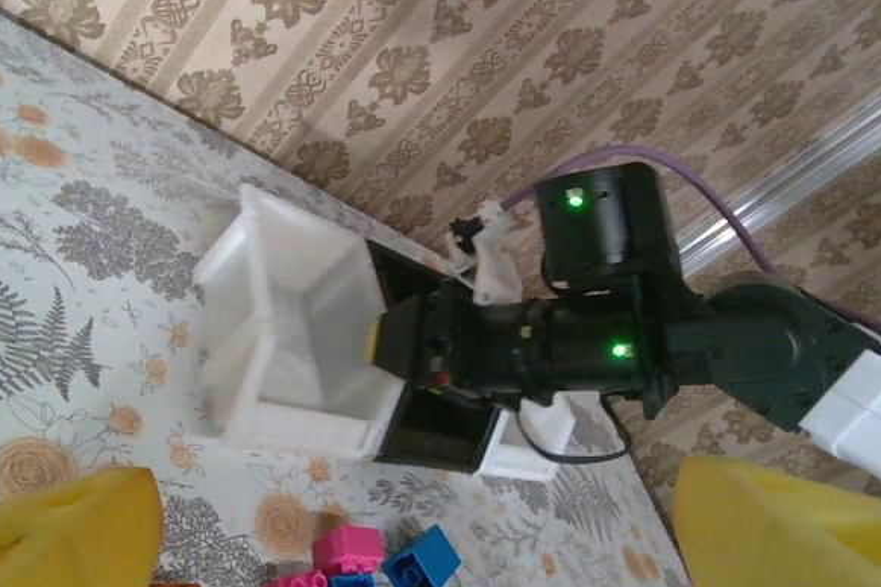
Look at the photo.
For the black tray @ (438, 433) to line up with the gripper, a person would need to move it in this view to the left.
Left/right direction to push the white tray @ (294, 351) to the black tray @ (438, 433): right.
